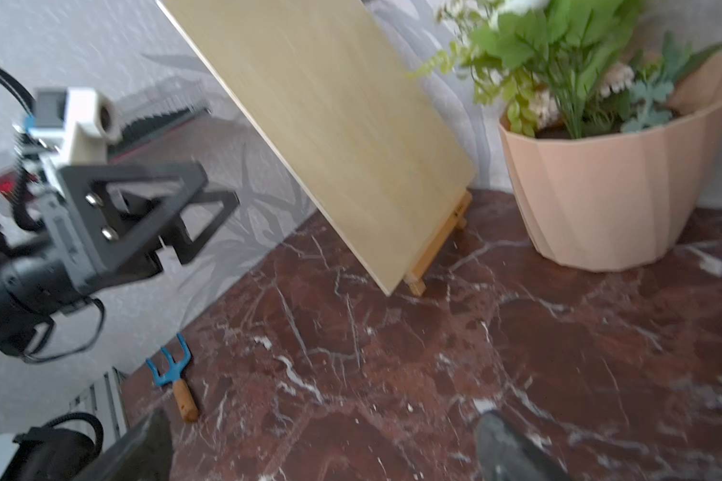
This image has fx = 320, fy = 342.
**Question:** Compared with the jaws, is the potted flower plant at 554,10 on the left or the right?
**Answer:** Right

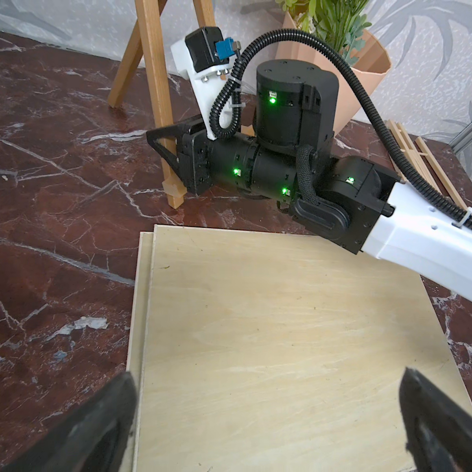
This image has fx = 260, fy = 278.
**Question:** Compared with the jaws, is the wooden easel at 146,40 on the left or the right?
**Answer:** Left

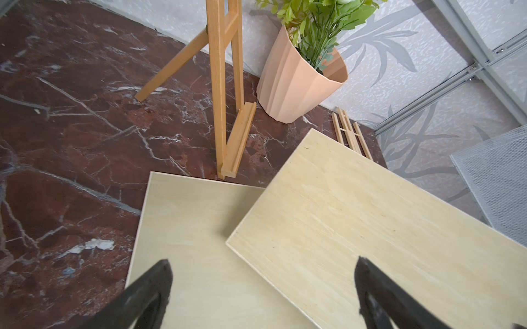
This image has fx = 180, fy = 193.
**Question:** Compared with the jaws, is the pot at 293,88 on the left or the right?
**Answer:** Right

